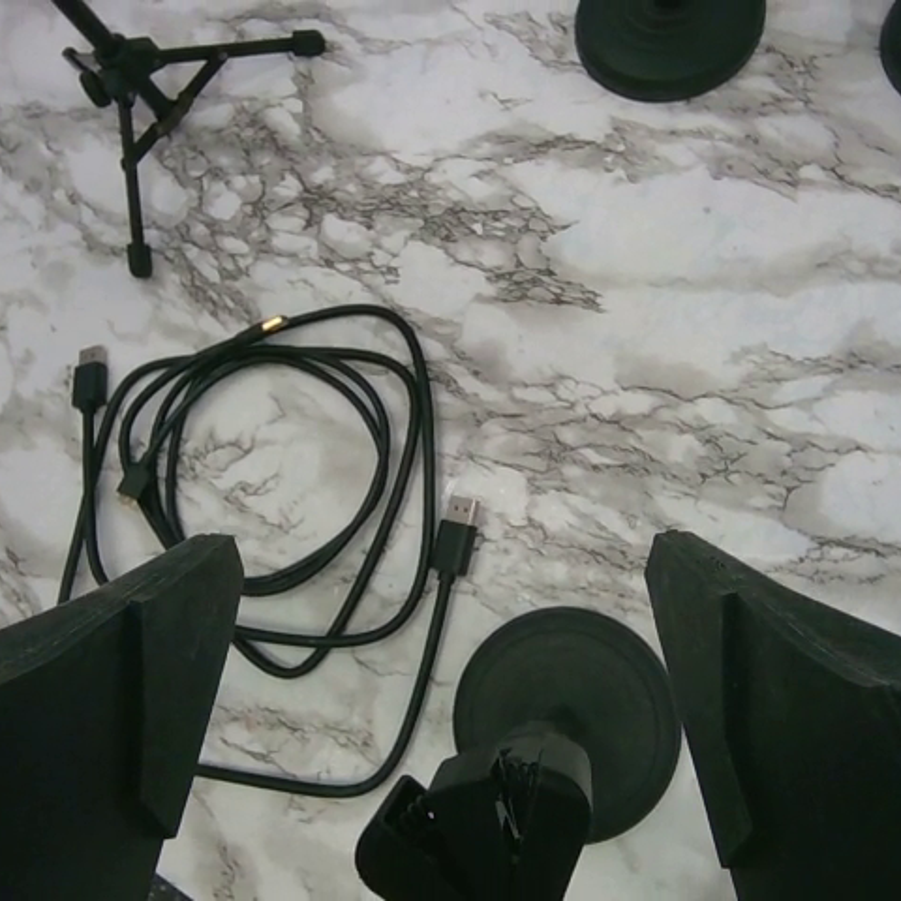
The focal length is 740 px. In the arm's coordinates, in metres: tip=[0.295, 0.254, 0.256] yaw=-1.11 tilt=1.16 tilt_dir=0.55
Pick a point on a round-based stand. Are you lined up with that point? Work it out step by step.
Round-based stand: pixel (565, 667)
Spot straight below the gripper: (554, 621)
Offset right in the image ≈ 0.005 m
Offset up in the image ≈ -0.022 m
Image right, in the arm's axes = (cos(yaw), sin(yaw)) = (cos(-1.11), sin(-1.11)) = (0.445, -0.896)
Image up, in the arm's axes = (-sin(yaw), cos(yaw)) = (0.896, 0.445)
Move = offset right × image right + offset up × image up = 0.005 × (0.445, -0.896) + (-0.022) × (0.896, 0.445) = (-0.017, -0.014) m
Goal = tip + move = (0.295, 0.254) + (-0.017, -0.014) = (0.278, 0.240) m
Distance to move = √((-0.017)² + (-0.014)²) = 0.022 m
Lined up (within 0.02 m)? 0.022 ≥ 0.02, so no
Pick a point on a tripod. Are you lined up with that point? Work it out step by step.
Tripod: pixel (119, 66)
Spot straight below the gripper: (554, 621)
Offset right in the image ≈ -0.239 m
Offset up in the image ≈ 0.322 m
Image right, in the arm's axes = (cos(yaw), sin(yaw)) = (cos(-1.11), sin(-1.11)) = (0.445, -0.896)
Image up, in the arm's axes = (-sin(yaw), cos(yaw)) = (0.896, 0.445)
Move = offset right × image right + offset up × image up = -0.239 × (0.445, -0.896) + 0.322 × (0.896, 0.445) = (0.182, 0.357) m
Goal = tip + move = (0.295, 0.254) + (0.182, 0.357) = (0.477, 0.611) m
Distance to move = √(0.182² + 0.357²) = 0.401 m
Lined up (within 0.02 m)? 0.401 ≥ 0.02, so no
